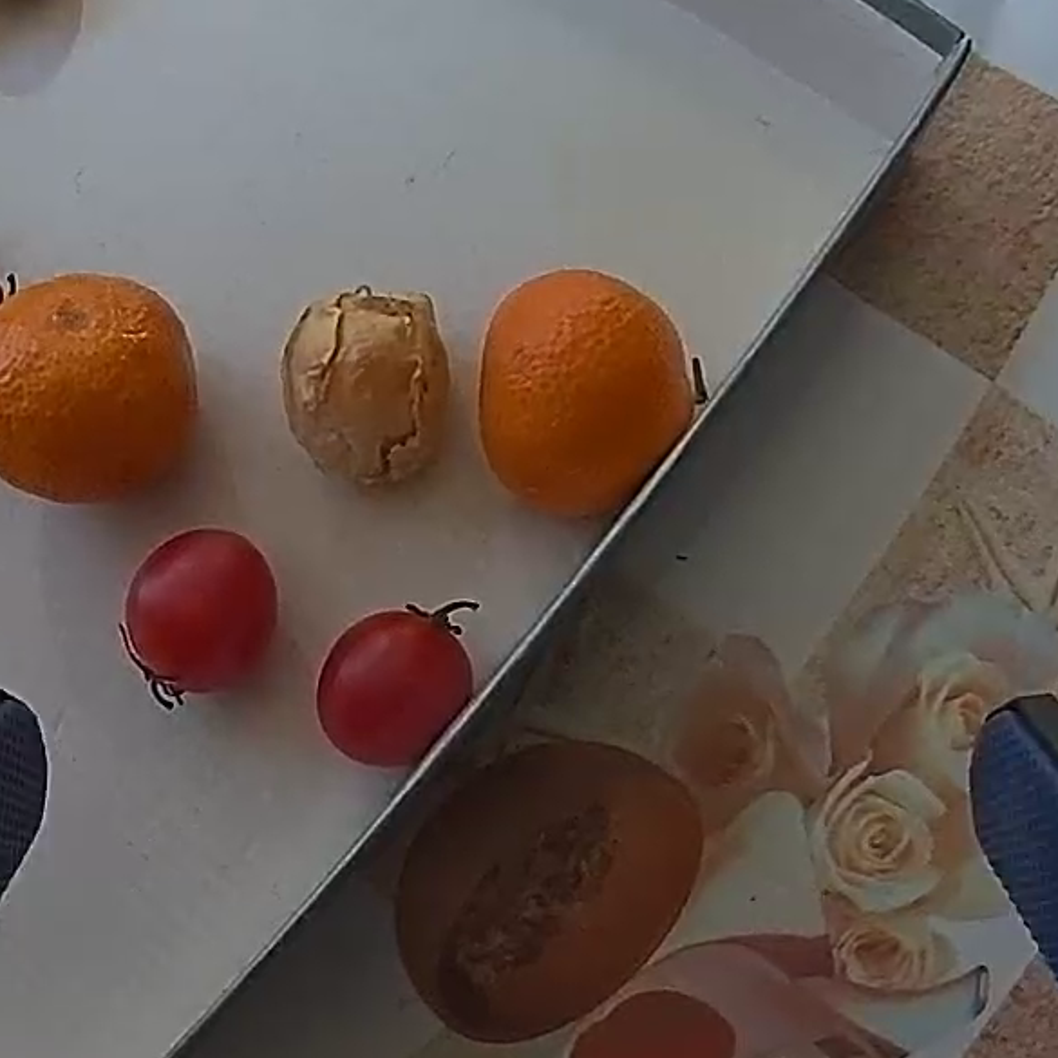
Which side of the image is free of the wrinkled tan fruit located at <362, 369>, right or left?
right
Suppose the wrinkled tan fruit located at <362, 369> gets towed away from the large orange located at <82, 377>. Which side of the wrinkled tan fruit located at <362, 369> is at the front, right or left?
right
